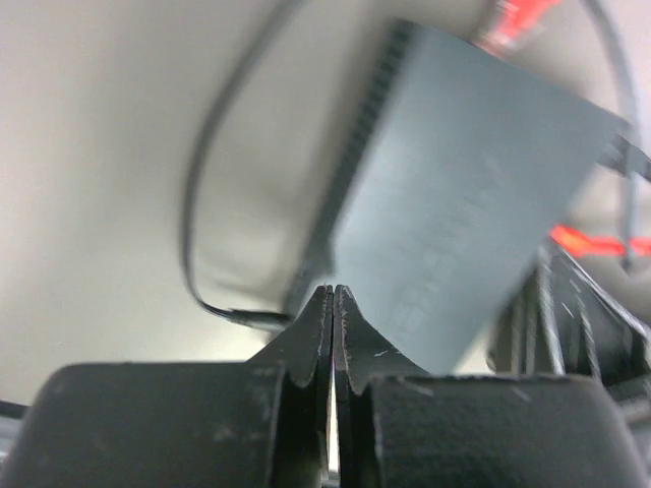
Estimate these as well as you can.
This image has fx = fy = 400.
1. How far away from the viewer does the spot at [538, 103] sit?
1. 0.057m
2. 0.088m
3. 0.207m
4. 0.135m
4
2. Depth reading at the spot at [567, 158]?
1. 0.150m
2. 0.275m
1
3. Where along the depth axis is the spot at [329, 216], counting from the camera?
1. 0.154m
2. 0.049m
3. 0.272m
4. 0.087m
1
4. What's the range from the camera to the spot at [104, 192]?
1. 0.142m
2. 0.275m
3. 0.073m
1
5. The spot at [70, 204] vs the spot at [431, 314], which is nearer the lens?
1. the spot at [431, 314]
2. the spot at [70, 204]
2
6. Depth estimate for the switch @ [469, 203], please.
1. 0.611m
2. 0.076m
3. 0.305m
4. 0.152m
4
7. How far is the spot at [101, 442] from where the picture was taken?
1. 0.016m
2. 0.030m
2
